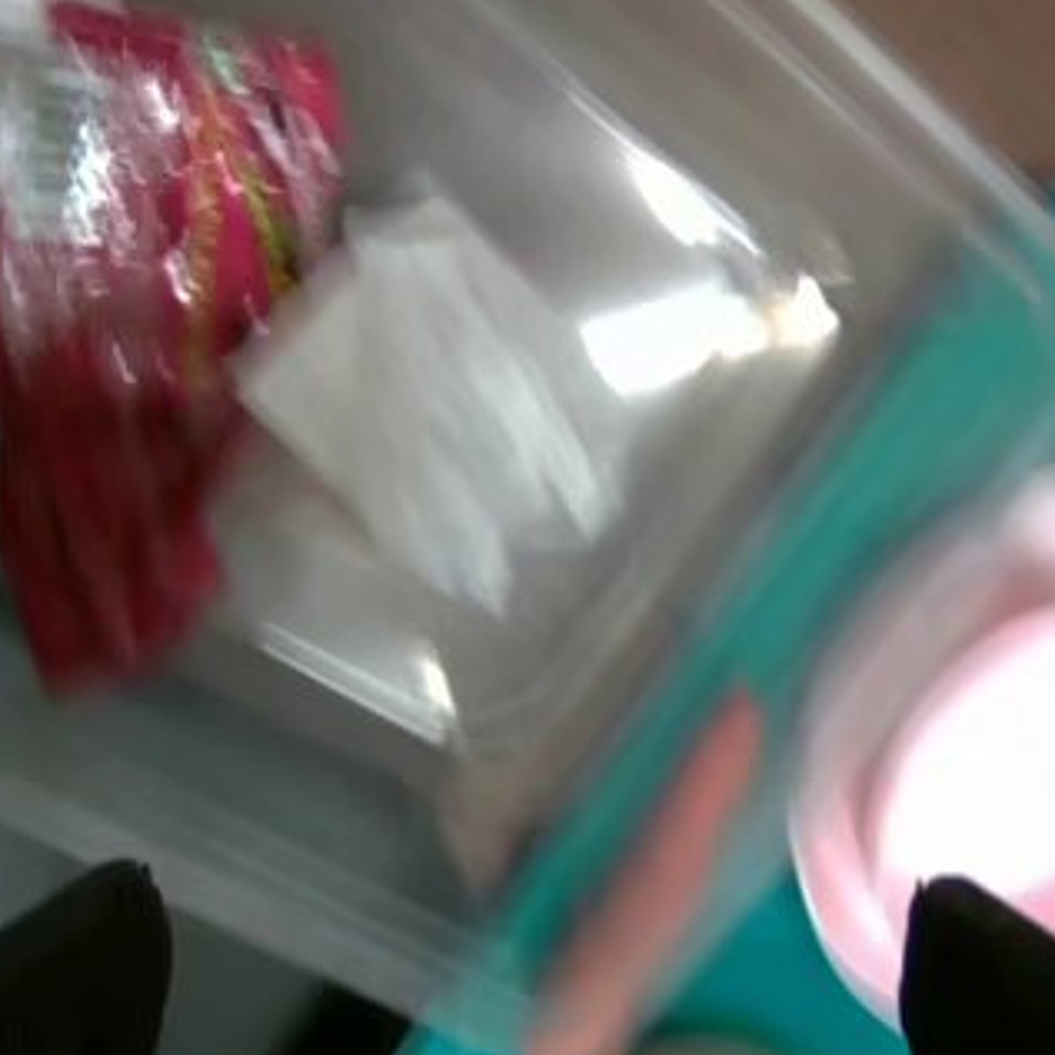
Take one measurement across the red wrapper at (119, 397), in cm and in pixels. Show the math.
True span ≈ 13.3 cm
Endpoints: (71, 686), (183, 26)
Span in the image = √((183 - 71)² + (686 - 26)²) = 669 px
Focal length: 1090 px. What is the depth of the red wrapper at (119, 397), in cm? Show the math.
Distance from the camera = focal length · true span / span in the image = 1090 · 13.3 / 669 = 21.7 cm
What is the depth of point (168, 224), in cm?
22.1
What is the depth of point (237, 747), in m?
0.290
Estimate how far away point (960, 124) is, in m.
0.280
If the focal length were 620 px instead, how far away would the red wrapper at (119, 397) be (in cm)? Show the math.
Distance from the camera = focal length · true span / span in the image = 620 · 13.3 / 669 = 12.3 cm
